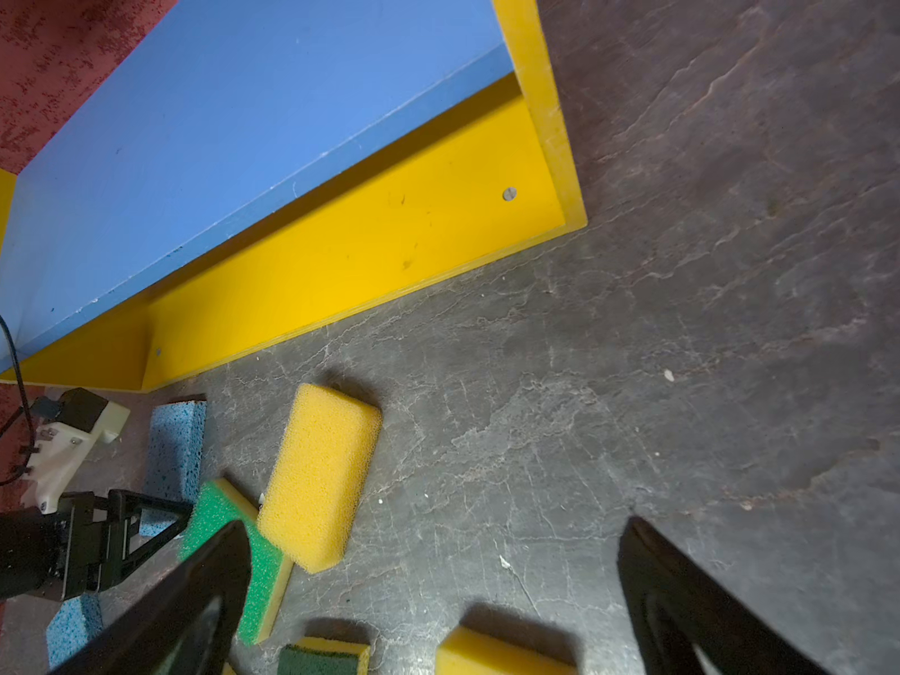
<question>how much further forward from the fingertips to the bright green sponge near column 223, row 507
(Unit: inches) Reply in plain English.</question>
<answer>The forward distance from the fingertips along the tool axis to the bright green sponge near column 223, row 507 is 6.5 inches.</answer>
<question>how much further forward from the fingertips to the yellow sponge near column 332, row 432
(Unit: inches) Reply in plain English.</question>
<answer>The forward distance from the fingertips along the tool axis to the yellow sponge near column 332, row 432 is 6.1 inches.</answer>
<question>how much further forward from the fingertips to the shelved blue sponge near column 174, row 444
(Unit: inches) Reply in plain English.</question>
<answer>The forward distance from the fingertips along the tool axis to the shelved blue sponge near column 174, row 444 is 9.3 inches.</answer>
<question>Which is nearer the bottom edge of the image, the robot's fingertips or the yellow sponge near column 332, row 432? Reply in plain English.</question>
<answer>The robot's fingertips are nearer the bottom of the image than the yellow sponge near column 332, row 432.</answer>
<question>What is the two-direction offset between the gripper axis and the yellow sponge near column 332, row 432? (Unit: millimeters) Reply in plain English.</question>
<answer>The in-plane displacement from the gripper axis to the yellow sponge near column 332, row 432 amounts to 73 millimeters to the left and 99 millimeters down.</answer>
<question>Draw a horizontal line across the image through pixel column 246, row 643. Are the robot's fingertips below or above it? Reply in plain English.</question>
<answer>In the image, the robot's fingertips are above pixel column 246, row 643.</answer>
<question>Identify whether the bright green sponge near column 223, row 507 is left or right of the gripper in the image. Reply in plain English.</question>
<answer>Relative to the gripper, the bright green sponge near column 223, row 507 is on the left.</answer>
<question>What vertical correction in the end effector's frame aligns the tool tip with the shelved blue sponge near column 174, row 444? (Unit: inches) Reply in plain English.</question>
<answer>The up/down move of the end effector in its own frame that lines it up with the shelved blue sponge near column 174, row 444 is 7.3 inches down.</answer>
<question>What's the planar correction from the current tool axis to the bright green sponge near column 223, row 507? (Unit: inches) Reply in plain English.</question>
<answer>The in-plane displacement from the gripper axis to the bright green sponge near column 223, row 507 amounts to 7.0 inches to the left and 7.3 inches down.</answer>
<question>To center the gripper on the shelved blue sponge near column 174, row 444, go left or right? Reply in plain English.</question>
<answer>To reach the shelved blue sponge near column 174, row 444, the hand has to go left.</answer>
